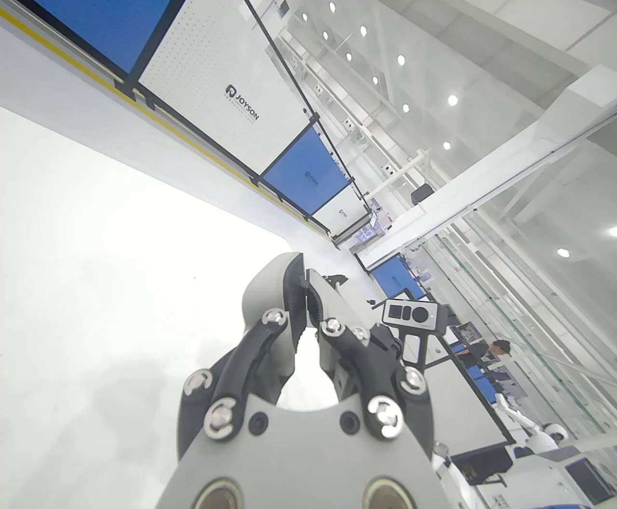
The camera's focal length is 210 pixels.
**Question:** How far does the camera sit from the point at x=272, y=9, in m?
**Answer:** about 3.047 meters

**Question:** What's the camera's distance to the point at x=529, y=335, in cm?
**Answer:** about 346.8 centimeters

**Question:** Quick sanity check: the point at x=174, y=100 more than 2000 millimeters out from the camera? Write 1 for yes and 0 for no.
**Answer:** 0

